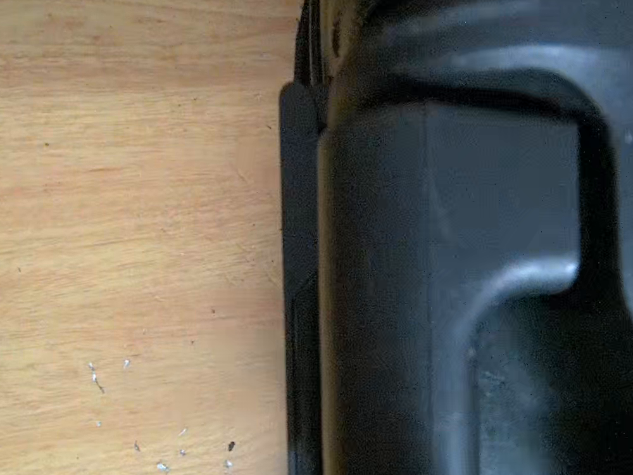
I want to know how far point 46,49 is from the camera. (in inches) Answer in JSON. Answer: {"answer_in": 10.8}
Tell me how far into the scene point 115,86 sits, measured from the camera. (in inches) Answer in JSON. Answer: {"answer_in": 10.8}
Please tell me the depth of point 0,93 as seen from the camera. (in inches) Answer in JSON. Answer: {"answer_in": 10.7}
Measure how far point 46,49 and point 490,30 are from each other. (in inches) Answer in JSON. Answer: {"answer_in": 11.1}
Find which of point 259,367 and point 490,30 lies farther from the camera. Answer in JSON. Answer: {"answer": "point 259,367"}
